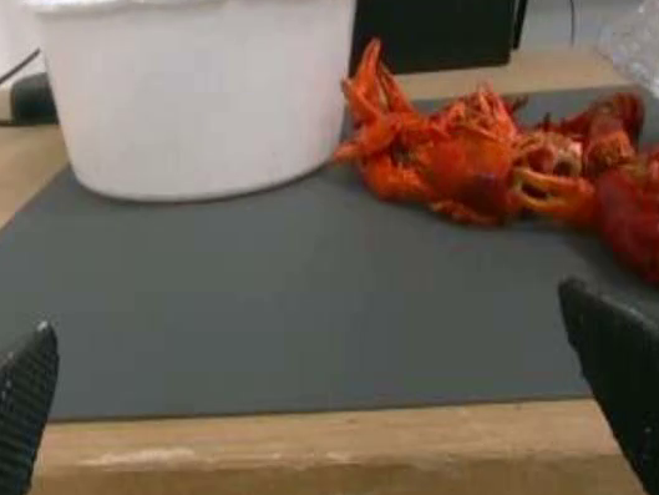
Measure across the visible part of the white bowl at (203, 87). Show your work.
Actual size ≈ 17.4 cm
Edges: (56, 100), (344, 75)
Size in pixels = √((344 - 56)² + (100 - 75)²) = 289 px
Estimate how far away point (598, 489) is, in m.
0.166
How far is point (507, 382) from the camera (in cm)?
18.9
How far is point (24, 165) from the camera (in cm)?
47.8
